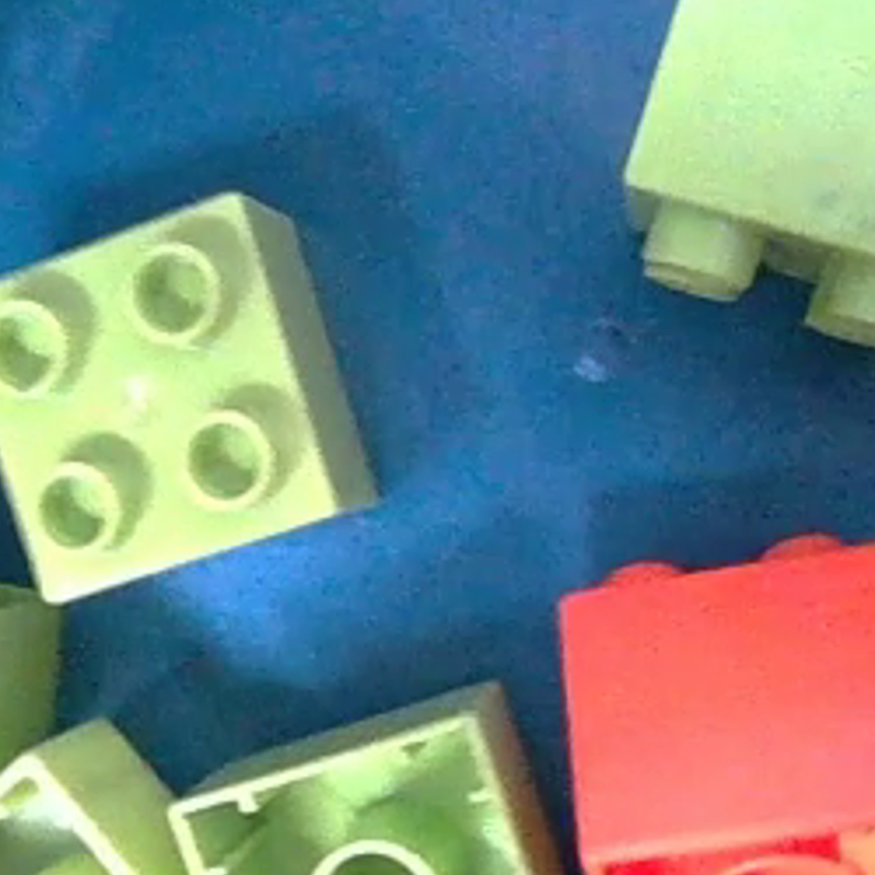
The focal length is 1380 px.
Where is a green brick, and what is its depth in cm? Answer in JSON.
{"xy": [155, 369], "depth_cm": 13.1}
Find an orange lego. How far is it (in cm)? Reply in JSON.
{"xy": [768, 785], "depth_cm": 11.7}
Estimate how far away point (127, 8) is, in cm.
15.1
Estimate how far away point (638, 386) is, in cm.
14.7
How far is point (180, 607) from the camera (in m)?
0.158
